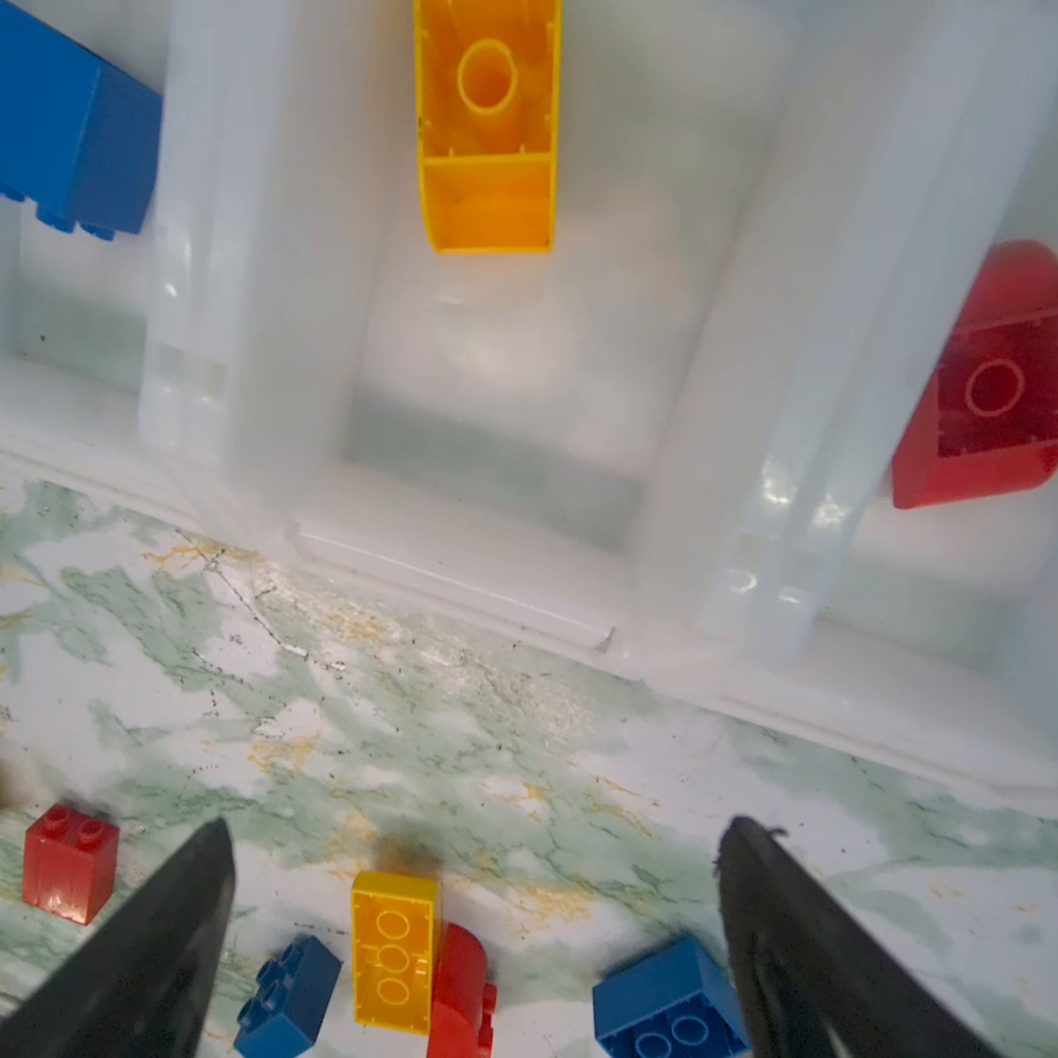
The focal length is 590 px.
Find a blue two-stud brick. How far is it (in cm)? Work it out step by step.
Pixel: (282, 1016)
Opposite edges: (257, 989), (325, 1013)
Apparent size = √((325 − 257)² + (1013 − 989)²) = 72 px
True size ≈ 2.9 cm
Distance from the camera = focal length × true size ÷ apparent size = 590 × 2.9 ÷ 72 = 23.8 cm
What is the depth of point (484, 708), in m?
0.221
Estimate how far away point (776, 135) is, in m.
0.159
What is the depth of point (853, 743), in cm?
16.6
